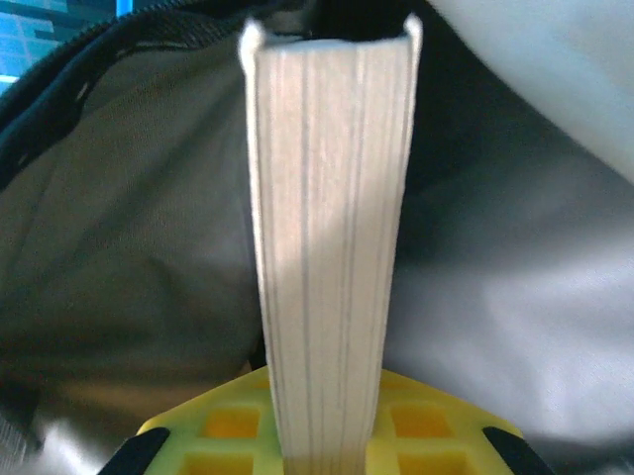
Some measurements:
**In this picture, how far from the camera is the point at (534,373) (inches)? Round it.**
approximately 6 in

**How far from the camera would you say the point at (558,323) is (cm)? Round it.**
approximately 15 cm

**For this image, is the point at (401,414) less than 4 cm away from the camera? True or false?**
false

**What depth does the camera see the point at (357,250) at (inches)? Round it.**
approximately 2 in

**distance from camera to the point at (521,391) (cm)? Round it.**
approximately 16 cm

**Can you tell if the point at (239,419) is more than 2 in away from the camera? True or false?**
true

